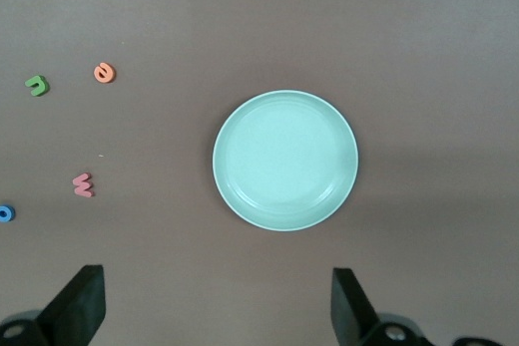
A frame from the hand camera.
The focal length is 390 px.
Q1. From the camera, how far is the round mint-green plate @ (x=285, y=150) in inches? No need to be exact. Say it as you would aloud.
A1. Twenty-one inches.

Q2. Horizontal alignment with the round mint-green plate requires moving which way, left or right?
A2. Right.

